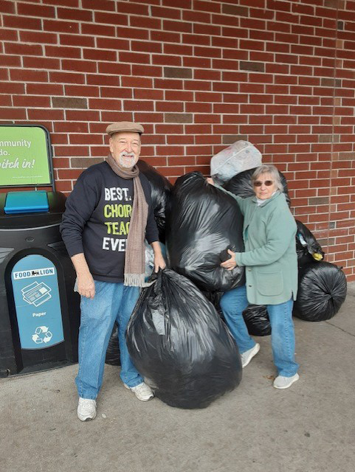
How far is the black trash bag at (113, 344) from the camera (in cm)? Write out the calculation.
Edges: (115, 322), (117, 366)
True size ≈ 30.5 cm
Size in the image = √((117 − 115)² + (366 − 322)²) = 44 px
Focal length ≈ 380 px
Depth = focal length × true size ÷ size in the image = 380 × 30.5 ÷ 44 = 263.4 cm
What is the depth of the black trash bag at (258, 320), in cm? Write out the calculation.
Edges: (256, 305), (256, 336)
True size ≈ 24.7 cm
Size in the image = 336 − 305 = 31 px
Depth = focal length × true size ÷ size in the image = 380 × 24.7 ÷ 31 = 302.8 cm
